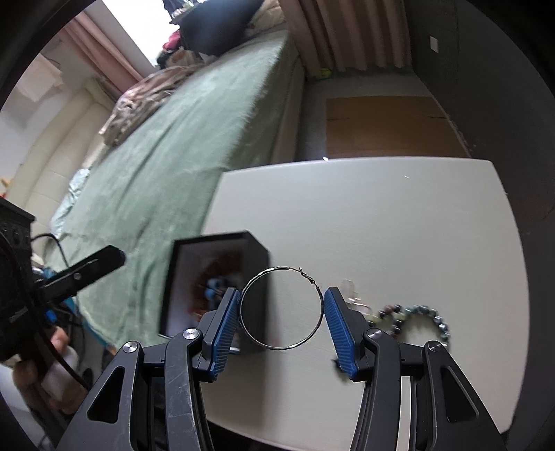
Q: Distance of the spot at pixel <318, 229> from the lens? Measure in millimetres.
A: I'd estimate 243 millimetres.
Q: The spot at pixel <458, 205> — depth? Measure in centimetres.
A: It's roughly 18.7 centimetres from the lens.
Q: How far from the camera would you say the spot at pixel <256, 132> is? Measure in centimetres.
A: Its depth is about 49.0 centimetres.
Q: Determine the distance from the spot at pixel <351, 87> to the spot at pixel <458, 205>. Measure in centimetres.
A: About 129.8 centimetres apart.
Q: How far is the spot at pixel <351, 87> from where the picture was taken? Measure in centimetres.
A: 106.0 centimetres, roughly.
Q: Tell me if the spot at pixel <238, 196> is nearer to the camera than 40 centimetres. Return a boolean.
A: True
